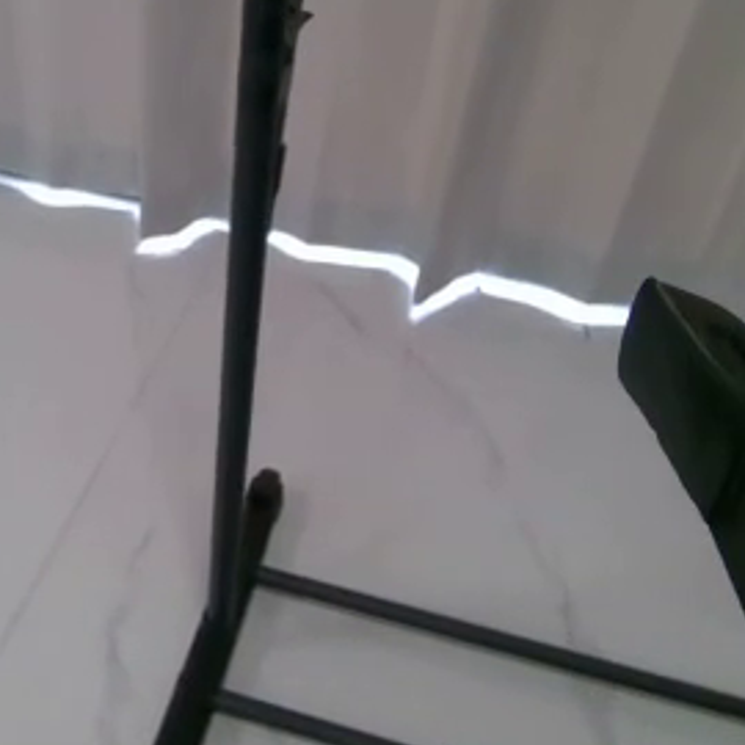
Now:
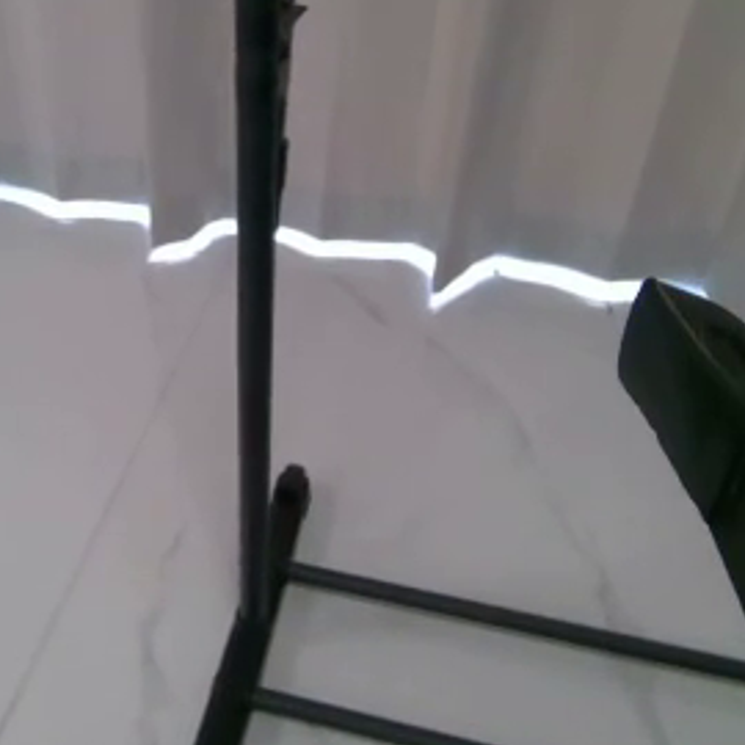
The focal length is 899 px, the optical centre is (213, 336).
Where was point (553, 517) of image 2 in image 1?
[521, 534]
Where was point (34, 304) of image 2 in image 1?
[16, 294]
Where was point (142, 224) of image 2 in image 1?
[131, 216]
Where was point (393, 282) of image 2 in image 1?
[375, 292]
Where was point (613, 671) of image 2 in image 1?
[573, 690]
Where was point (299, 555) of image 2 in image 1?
[268, 560]
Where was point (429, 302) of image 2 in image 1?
[409, 313]
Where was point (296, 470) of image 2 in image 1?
[270, 474]
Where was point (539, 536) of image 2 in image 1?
[507, 553]
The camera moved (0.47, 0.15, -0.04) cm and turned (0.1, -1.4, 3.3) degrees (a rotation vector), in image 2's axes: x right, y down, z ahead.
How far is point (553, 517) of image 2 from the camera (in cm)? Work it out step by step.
Same point in image 1: (521, 534)
Lens distortion: small
Without the rotation = (521, 534) rotated by (-0.1, 1.4, -3.3) degrees = (557, 519)
Parallax in x = 557 − 553 = 4 px, too small to triangulate
Depth ≈ 96.6 cm
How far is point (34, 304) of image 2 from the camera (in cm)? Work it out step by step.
Same point in image 1: (16, 294)
Lens distortion: small
Without the rotation = (16, 294) rotated by (-0.1, 1.4, -3.3) degrees = (37, 307)
Parallax in x = 37 − 34 = 3 px, too small to triangulate
Depth ≈ 125.4 cm
